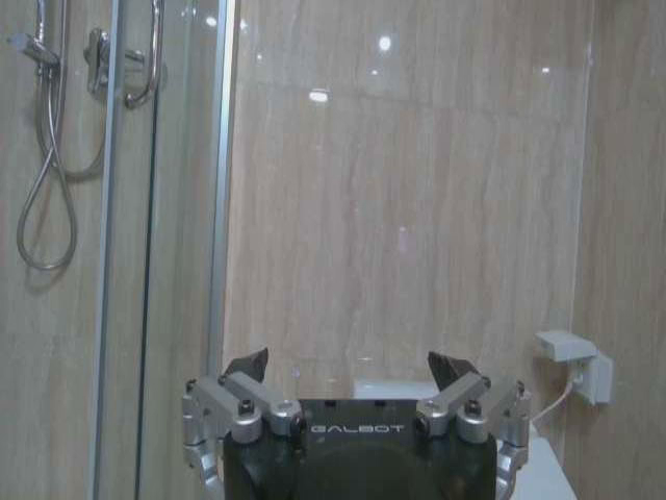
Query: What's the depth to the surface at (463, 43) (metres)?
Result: About 1.006 metres.
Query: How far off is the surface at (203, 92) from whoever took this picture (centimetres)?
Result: The depth is 85.4 centimetres.
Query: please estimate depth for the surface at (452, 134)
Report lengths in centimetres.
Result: I'd say 100.8 centimetres.
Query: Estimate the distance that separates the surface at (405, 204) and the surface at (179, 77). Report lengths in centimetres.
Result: Around 63.4 centimetres, point to point.
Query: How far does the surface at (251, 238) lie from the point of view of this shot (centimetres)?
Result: 95.6 centimetres.
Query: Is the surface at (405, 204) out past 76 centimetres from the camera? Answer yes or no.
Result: yes
